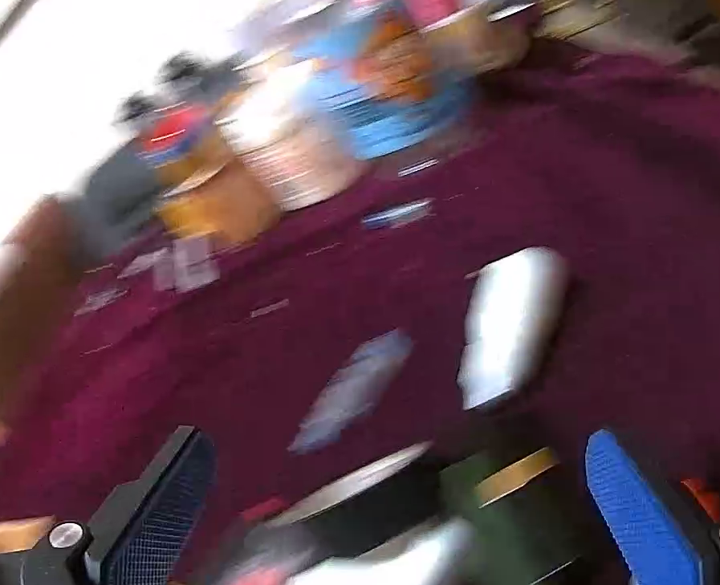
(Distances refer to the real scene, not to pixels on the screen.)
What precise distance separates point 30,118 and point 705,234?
2.089 m

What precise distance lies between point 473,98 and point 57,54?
1.739 metres

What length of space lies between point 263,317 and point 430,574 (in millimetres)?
236

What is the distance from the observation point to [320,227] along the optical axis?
0.384 meters

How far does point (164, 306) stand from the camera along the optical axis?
18.42 inches

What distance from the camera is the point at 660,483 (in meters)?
0.076

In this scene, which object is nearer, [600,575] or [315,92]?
[600,575]

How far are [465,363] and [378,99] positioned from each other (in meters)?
0.197

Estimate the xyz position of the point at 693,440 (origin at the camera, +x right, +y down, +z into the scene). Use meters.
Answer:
(0.109, 0.049, 0.130)

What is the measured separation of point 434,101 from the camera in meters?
0.324

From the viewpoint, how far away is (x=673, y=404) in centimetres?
14.3

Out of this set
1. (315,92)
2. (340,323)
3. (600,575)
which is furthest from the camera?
(315,92)

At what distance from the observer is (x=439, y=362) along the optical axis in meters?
0.222

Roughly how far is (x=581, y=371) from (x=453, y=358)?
62 millimetres

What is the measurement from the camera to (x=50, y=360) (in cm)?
61.6

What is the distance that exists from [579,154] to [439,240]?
0.097 metres

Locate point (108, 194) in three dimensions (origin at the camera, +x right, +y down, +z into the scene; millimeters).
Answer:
(-865, -332, 1519)

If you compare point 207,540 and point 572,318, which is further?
point 207,540

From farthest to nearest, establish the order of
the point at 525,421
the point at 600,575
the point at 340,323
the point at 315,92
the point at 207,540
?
the point at 315,92
the point at 340,323
the point at 207,540
the point at 525,421
the point at 600,575

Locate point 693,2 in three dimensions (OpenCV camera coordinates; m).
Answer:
(0.679, -0.612, 0.724)

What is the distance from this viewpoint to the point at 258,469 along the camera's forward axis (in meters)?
0.241

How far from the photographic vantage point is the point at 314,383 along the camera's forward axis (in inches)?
10.36
